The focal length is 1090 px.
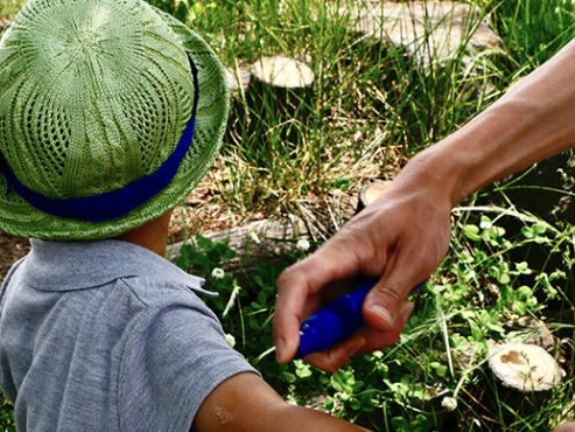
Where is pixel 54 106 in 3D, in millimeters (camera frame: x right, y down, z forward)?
(-358, -167, 1674)

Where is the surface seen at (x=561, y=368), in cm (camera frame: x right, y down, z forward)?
(77, 43, 310)

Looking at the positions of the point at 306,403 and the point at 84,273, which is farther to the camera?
the point at 306,403

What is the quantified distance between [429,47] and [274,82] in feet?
1.98

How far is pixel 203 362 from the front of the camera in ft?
5.08

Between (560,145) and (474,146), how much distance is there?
179mm

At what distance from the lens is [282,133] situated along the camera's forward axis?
4.04 m

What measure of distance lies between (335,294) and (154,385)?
0.30 m

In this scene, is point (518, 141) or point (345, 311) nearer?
point (345, 311)

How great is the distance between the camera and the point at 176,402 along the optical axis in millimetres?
1559

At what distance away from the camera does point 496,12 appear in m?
4.67

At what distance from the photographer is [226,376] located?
1.52 meters

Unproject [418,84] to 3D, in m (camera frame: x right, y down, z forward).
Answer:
(0.47, -0.47, 3.91)

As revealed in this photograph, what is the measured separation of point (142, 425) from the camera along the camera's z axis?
1611mm

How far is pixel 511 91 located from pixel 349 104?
2.20 meters

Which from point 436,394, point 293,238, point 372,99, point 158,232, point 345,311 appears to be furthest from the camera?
point 372,99

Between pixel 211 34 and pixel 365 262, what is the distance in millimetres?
2956

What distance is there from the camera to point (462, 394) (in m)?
2.99

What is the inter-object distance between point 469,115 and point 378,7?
1391 mm

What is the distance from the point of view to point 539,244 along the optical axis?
135 inches

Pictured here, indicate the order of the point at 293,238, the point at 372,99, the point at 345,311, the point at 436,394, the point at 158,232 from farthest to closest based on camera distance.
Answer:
the point at 372,99, the point at 293,238, the point at 436,394, the point at 158,232, the point at 345,311

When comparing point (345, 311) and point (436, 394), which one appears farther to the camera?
point (436, 394)

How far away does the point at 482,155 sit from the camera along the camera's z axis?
1.83 m
